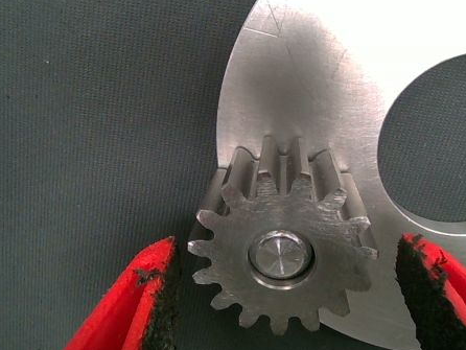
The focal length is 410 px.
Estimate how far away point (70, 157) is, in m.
0.122
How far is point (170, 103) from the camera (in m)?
0.115
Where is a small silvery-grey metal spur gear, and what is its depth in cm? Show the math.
Pixel: (290, 245)
Edge pixels: (200, 210), (365, 262)
Size in pixels = √((365 − 200)² + (262 − 210)²) = 173 px
Real size ≈ 3.7 cm
Distance = focal length × real size ÷ size in pixels = 410 × 3.7 ÷ 173 = 8.8 cm
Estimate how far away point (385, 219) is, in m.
0.113
